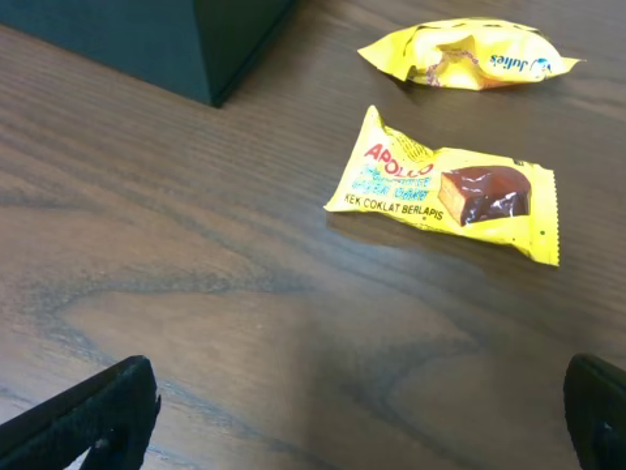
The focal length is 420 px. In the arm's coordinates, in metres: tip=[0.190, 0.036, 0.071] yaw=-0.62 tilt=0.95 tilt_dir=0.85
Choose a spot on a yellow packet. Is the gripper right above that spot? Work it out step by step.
Yellow packet: pixel (480, 196)
Where the gripper would land: (325, 424)
Error right in the image ~ 0.065 m
Error up in the image ~ 0.094 m
Image right, in the arm's axes = (cos(yaw), sin(yaw)) = (cos(-0.62), sin(-0.62)) = (0.814, -0.581)
Image up, in the arm's axes = (-sin(yaw), cos(yaw)) = (0.581, 0.814)
Move = error right * image right + error up * image up = 0.065 * (0.814, -0.581) + 0.094 * (0.581, 0.814) = (0.108, 0.039) m
Target = tip + move = (0.190, 0.036) + (0.108, 0.039) = (0.298, 0.075) m
Length of the move = sqrt(0.108**2 + 0.039**2) = 0.115 m
Lined up (within 0.02 m)? 0.115 >= 0.02, so no
